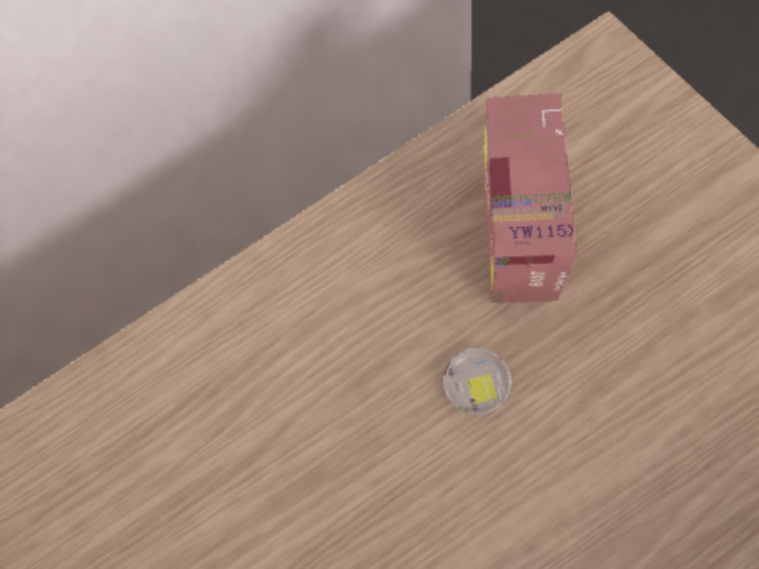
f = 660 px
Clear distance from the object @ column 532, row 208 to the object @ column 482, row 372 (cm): 5.9
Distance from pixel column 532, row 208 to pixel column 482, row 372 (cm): 20.2
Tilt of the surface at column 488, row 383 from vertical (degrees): 90
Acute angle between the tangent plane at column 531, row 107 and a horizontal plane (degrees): 0
